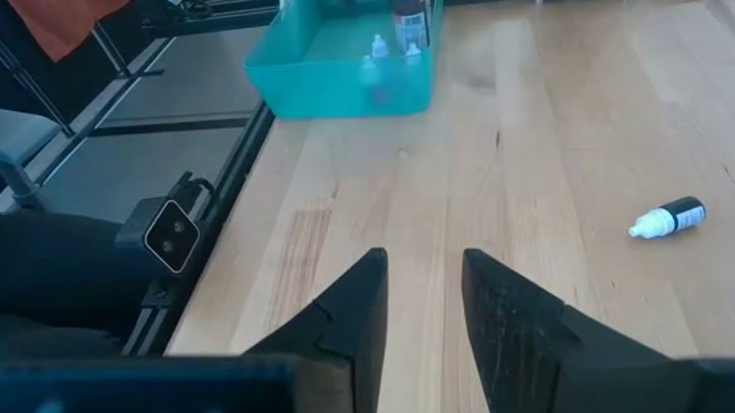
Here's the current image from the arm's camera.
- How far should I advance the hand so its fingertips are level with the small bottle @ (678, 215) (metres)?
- 0.161 metres.
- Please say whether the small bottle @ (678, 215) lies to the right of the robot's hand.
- Yes.
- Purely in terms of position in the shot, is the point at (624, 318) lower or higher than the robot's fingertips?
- Lower.
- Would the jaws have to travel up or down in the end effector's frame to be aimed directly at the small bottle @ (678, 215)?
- Down.
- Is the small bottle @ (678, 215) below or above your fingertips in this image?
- Above.
